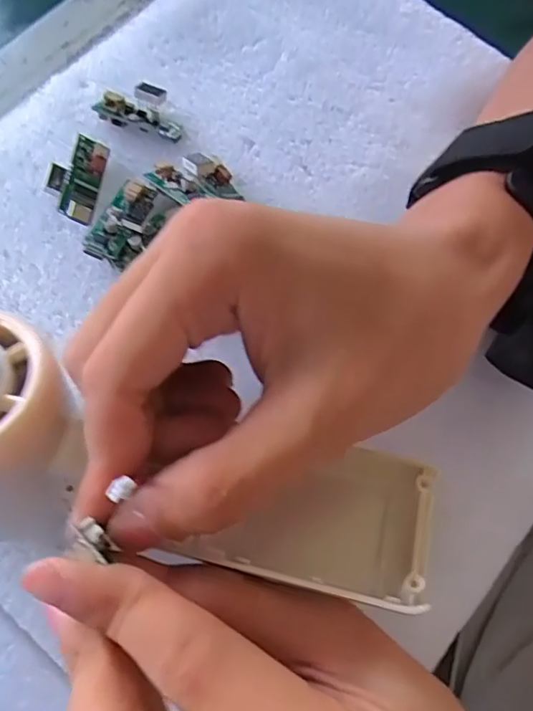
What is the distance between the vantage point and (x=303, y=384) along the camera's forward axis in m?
0.138

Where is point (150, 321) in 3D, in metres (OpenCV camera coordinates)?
(-0.027, -0.008, 0.132)

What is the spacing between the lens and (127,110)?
9.84 inches

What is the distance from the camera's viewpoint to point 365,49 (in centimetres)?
28.1

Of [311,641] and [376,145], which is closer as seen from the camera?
[311,641]

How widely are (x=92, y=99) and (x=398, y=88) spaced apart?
145mm

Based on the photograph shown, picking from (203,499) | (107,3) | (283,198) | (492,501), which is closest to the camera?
(203,499)

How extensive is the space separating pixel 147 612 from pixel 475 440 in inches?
6.23

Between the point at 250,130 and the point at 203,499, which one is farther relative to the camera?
the point at 250,130

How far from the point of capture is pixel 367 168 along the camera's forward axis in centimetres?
25.4

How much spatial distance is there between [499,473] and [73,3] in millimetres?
328

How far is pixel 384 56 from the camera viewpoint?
0.281m

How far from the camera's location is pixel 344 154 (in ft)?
0.838

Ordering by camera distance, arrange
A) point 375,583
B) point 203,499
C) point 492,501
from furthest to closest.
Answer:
point 492,501, point 375,583, point 203,499

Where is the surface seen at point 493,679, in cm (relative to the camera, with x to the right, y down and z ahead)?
(13.3, 18.9, 32.9)

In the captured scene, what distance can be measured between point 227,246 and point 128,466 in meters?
0.058

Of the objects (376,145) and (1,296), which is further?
(376,145)

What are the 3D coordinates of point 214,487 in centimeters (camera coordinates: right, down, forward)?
(-1.2, 3.1, 13.1)

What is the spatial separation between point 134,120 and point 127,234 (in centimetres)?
6.1

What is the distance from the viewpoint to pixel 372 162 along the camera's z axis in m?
0.255

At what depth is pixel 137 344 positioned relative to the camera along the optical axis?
132mm

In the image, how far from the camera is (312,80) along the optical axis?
272mm

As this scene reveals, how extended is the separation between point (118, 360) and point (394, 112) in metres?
0.202
